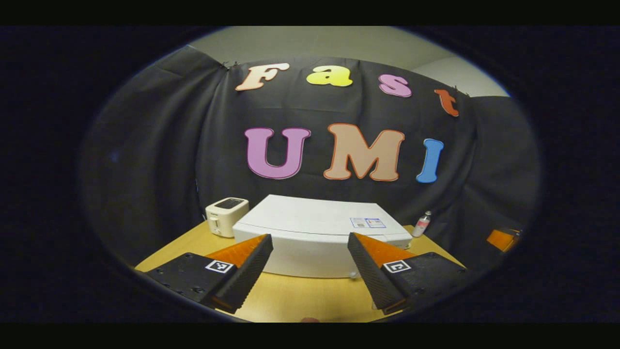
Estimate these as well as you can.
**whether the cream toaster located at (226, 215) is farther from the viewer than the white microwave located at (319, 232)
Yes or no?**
yes

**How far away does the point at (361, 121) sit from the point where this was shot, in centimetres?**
The depth is 62.5 centimetres.

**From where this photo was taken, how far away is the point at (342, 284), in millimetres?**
It's about 315 millimetres away.

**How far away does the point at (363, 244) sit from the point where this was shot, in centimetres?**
11.6 centimetres, roughly.

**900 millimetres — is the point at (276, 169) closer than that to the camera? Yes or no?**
yes

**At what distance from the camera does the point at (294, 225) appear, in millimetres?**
That's 331 millimetres.

